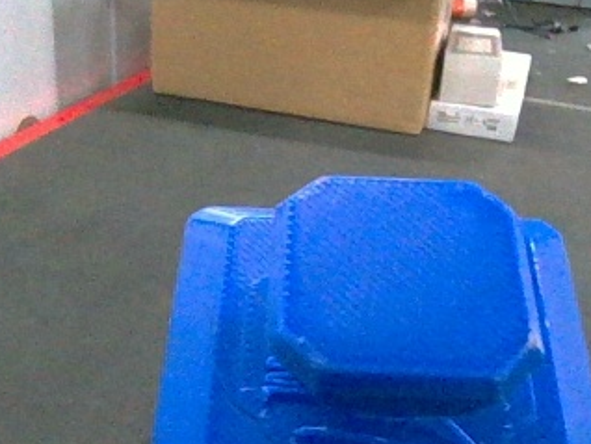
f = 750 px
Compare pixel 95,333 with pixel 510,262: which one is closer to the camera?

pixel 510,262

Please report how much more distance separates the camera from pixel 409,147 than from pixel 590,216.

19.5cm

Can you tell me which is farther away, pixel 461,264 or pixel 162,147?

pixel 162,147

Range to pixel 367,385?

6.0cm

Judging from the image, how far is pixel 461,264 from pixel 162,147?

103.1cm

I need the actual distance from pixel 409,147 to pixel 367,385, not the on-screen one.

112.1cm

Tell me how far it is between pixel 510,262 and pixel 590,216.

96.5cm

